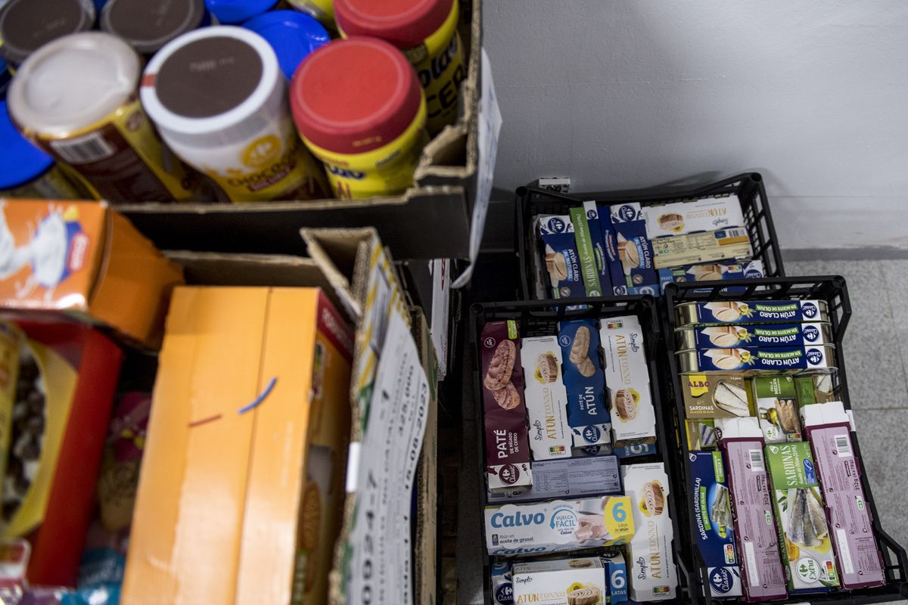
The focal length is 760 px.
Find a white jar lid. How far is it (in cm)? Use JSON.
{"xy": [213, 83], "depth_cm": 53.3}
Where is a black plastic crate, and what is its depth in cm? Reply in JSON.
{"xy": [650, 198], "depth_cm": 113.7}
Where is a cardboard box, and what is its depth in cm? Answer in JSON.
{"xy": [844, 496], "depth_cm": 94.2}
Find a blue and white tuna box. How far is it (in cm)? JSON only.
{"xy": [558, 525], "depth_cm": 92.1}
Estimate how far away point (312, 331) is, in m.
0.534
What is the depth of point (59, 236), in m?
0.506
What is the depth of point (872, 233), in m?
1.311
